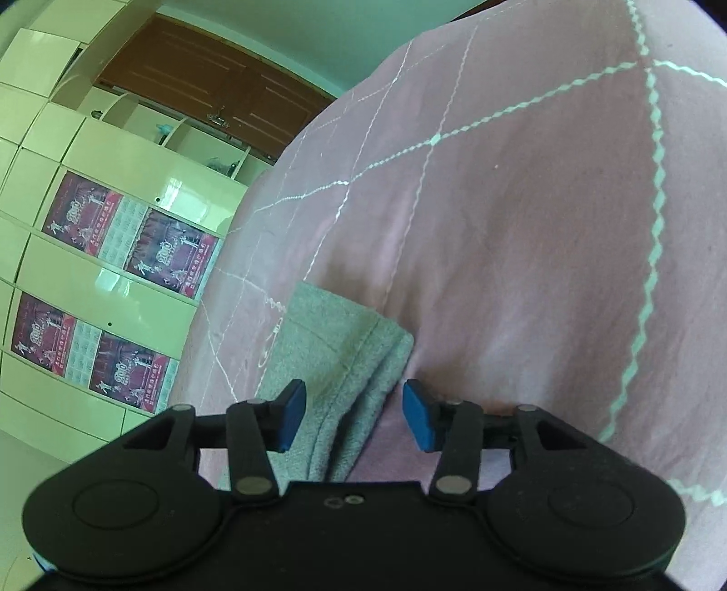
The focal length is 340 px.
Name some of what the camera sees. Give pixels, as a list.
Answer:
- pants (346, 364)
- bedspread (523, 227)

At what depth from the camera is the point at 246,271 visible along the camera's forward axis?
51.0 cm

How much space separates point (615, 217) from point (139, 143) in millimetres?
2122

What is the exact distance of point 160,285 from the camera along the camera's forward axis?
166.1cm

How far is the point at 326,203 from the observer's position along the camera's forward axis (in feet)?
1.011

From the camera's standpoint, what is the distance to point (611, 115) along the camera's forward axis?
8.8cm

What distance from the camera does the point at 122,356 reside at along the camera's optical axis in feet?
5.209

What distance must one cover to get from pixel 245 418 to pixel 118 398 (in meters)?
2.082

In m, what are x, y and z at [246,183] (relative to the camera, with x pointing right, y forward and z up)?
(-0.679, 1.937, 0.796)

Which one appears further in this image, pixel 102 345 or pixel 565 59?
pixel 102 345

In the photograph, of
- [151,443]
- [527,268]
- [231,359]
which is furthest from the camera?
[231,359]

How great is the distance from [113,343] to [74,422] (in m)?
0.607

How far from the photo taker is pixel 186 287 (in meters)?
1.735

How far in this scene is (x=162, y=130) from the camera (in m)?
1.739

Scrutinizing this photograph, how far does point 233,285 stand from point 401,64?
0.445m

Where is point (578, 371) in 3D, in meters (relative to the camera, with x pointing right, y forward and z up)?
(0.066, 0.084, -0.018)

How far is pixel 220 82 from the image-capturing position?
1954 millimetres

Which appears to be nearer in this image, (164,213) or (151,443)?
(151,443)
